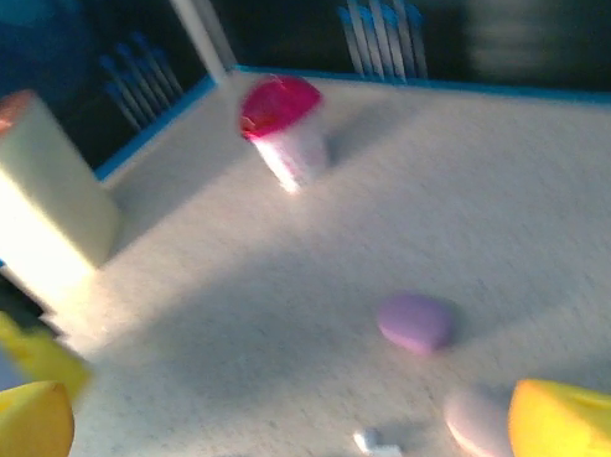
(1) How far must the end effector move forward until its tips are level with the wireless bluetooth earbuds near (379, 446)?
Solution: Still 0.169 m.
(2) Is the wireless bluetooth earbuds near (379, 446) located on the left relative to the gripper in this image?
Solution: No.
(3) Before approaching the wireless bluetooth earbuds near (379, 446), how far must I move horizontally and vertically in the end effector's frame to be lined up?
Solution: It's 0.067 m right and 0.218 m down.
